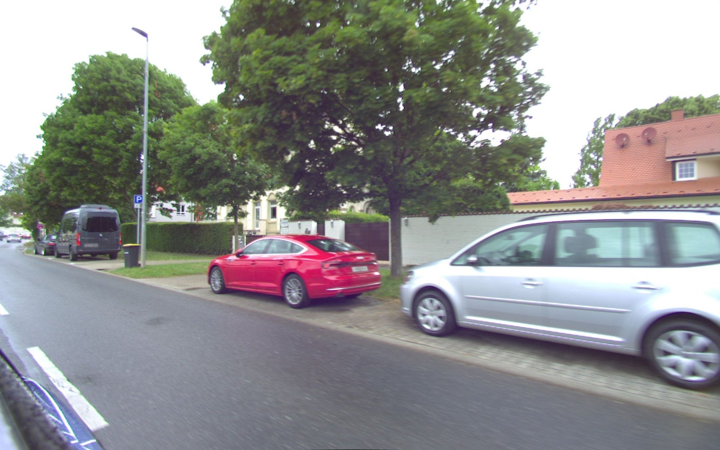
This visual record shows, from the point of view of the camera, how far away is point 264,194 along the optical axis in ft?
55.2

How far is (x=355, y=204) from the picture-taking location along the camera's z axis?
1126 centimetres

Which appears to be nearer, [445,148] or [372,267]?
[372,267]

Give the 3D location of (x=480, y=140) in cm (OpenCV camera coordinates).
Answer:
(340, -217, 1006)

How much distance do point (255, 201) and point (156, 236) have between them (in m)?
18.4

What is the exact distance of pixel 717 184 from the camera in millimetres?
20186

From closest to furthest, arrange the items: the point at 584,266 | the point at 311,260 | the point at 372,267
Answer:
1. the point at 584,266
2. the point at 311,260
3. the point at 372,267

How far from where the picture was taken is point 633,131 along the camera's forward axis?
26115 mm

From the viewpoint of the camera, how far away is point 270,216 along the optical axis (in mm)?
33982

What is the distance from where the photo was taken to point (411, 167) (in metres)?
9.24

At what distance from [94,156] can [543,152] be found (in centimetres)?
2232

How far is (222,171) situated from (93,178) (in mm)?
12122

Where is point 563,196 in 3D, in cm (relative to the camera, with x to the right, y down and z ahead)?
(1386, -177, 2478)

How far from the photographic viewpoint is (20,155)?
174ft

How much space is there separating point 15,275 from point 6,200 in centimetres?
4384

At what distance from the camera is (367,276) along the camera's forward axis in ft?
23.1

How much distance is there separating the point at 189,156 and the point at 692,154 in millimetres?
27073

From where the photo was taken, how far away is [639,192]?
21.9m

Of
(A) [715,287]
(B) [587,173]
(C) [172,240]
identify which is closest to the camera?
(A) [715,287]

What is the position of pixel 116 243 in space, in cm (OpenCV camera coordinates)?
(-1225, 96, 1923)

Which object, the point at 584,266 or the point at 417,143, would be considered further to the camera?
the point at 417,143

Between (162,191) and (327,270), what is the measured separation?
22275 mm

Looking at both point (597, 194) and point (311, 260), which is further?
point (597, 194)
